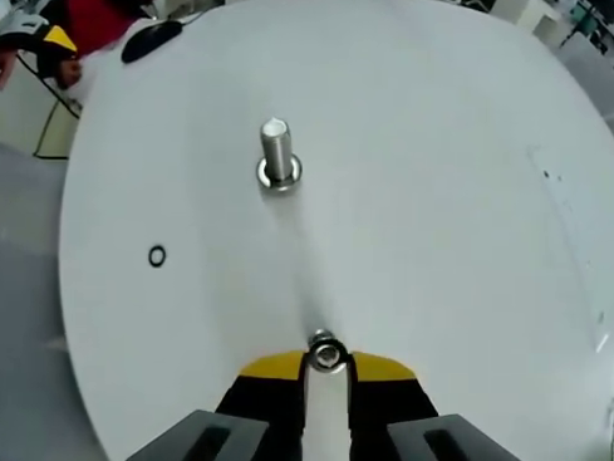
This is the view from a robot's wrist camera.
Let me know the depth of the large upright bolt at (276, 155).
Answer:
17.2 centimeters
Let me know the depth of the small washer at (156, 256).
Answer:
19.6 centimeters
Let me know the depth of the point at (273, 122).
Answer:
15.8 centimeters
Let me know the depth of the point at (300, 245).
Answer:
20.1 centimeters
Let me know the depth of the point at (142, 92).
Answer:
26.2 centimeters
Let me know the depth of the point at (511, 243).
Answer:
20.5 centimeters
